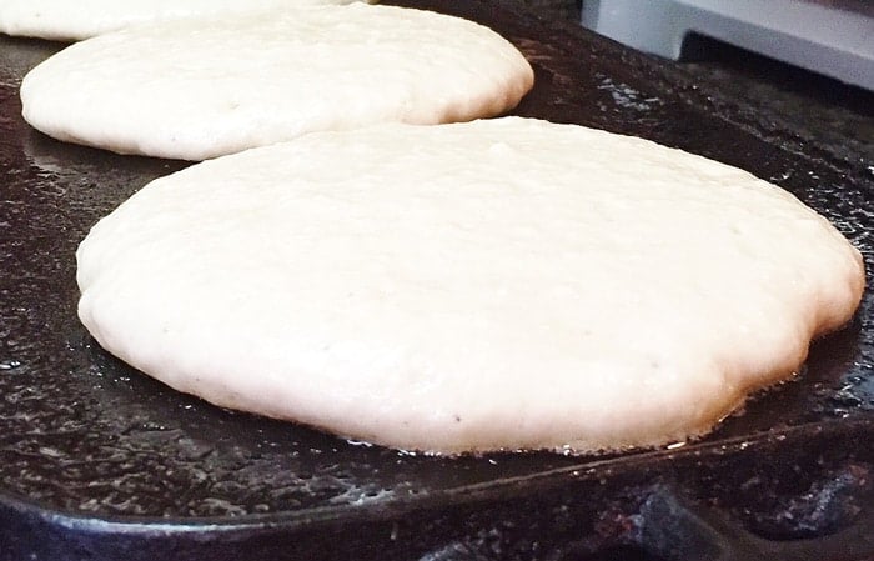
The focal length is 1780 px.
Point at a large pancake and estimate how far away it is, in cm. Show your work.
Location: (471, 286)
Endpoints: (84, 280), (858, 292)
Size in pixels = sqrt((858 - 84)^2 + (292 - 280)^2) = 774 px
Actual size ≈ 13.5 cm
Depth = focal length * actual size / size in pixels = 1780 * 13.5 / 774 = 31.0 cm
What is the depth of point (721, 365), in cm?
29.6
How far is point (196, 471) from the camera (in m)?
0.281
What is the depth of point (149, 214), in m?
0.340
